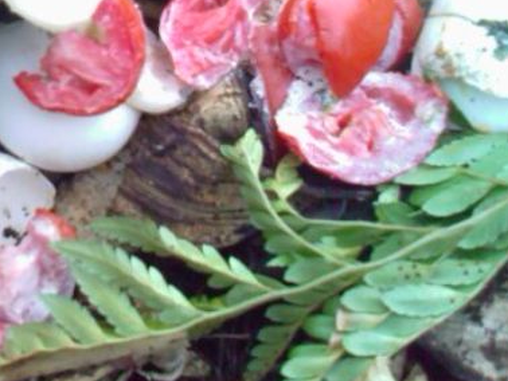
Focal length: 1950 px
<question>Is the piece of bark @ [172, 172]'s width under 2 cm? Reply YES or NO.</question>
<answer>NO.</answer>
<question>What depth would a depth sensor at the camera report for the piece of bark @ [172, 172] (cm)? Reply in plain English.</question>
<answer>The camera is 48.7 cm from the piece of bark @ [172, 172].</answer>
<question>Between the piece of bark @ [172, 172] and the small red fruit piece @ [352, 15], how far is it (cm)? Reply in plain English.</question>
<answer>I'd say 5.9 cm.</answer>
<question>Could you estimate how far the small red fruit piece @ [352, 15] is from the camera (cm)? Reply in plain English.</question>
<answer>I'd estimate 47.8 cm.</answer>
